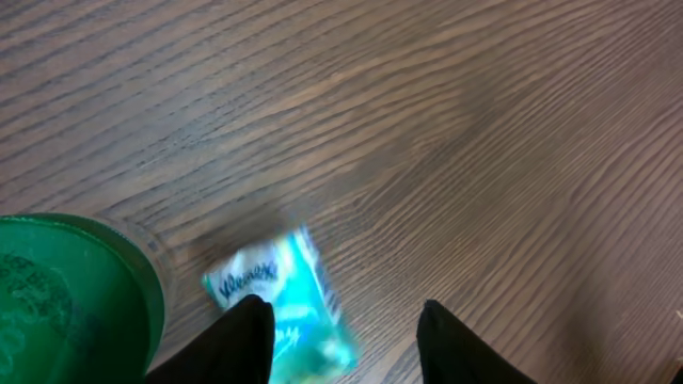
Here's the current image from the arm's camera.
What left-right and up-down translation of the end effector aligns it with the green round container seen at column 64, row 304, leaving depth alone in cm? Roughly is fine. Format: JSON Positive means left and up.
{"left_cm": 7, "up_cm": 1}
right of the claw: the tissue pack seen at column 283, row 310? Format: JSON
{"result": false}
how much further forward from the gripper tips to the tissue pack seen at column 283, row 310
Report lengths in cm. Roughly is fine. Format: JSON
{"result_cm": 6}
